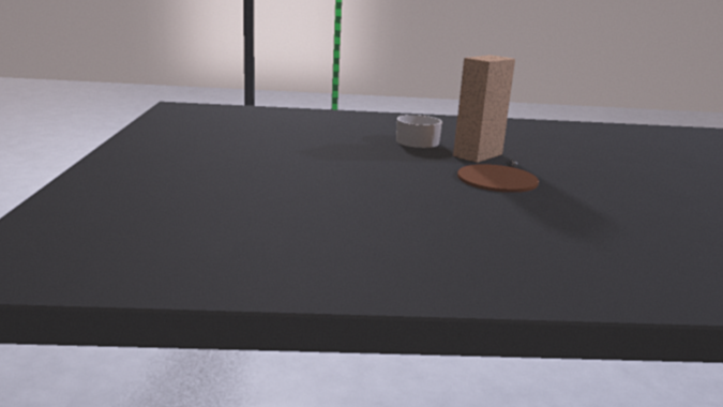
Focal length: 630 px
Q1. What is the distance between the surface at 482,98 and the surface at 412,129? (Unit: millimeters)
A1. 109 millimetres

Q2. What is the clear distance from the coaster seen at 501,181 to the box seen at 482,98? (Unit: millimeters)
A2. 20 millimetres

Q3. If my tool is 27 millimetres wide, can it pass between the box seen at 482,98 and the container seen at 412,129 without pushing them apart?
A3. yes

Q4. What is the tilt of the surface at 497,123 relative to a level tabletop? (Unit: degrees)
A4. 90 deg

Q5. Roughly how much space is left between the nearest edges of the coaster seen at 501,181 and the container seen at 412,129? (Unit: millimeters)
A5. 96 millimetres

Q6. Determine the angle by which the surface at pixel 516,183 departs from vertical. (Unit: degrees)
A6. 89 deg

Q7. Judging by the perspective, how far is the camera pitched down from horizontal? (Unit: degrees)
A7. 20 deg

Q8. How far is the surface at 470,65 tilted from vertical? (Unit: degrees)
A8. 1 deg

